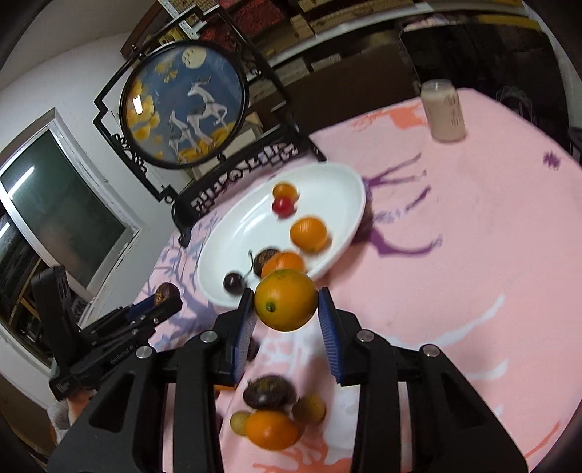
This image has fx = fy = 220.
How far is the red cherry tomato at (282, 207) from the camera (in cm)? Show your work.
Physical size ≈ 3.3 cm
Endpoints: (272, 209), (294, 205)
Size in the image = √((294 − 272)² + (209 − 205)²) = 22 px
Distance = focal length × physical size ÷ size in the image = 220 × 3.3 ÷ 22 = 33.0 cm
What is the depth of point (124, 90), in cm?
31.9
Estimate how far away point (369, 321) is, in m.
0.170
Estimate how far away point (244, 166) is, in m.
0.494
